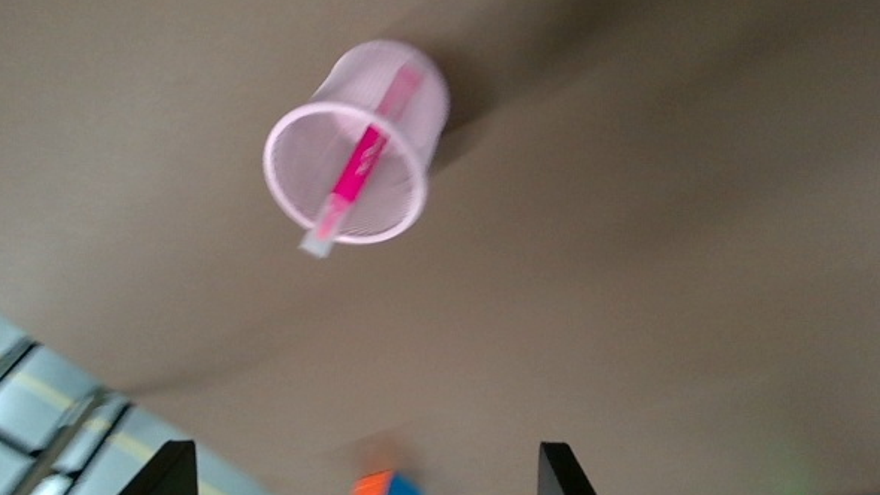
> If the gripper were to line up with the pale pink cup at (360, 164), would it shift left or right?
Left
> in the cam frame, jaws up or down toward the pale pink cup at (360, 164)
Up
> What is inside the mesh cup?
a bright pink marker or pen
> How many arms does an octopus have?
An octopus has eight arms.
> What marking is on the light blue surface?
a pale yellow stripe
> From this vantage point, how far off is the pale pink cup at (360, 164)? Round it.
33 cm
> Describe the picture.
A pink mesh cup holding a pink marker or pen sits on a plain brownish surface, with part of an orange and blue object at the bottom edge, a light blue surface in the lower left corner and dark gripper fingers at the bottom.
